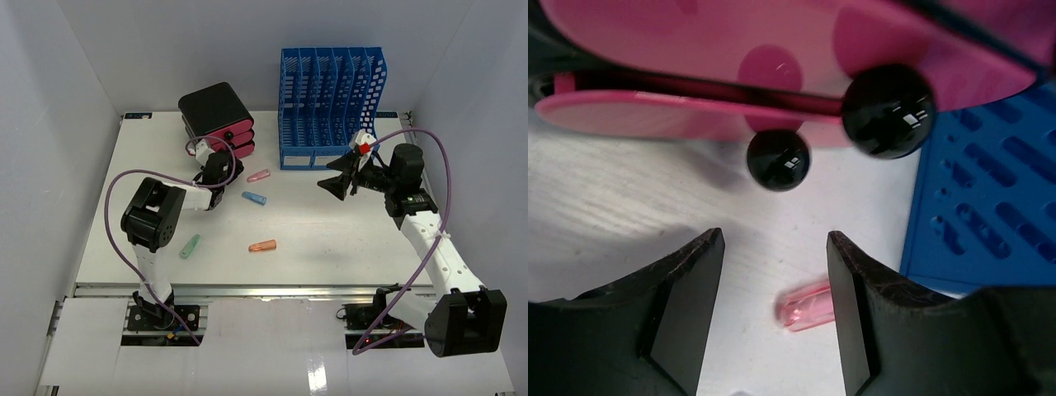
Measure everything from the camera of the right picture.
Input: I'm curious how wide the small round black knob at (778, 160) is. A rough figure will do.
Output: around 3cm
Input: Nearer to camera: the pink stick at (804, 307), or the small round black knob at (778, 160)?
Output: the small round black knob
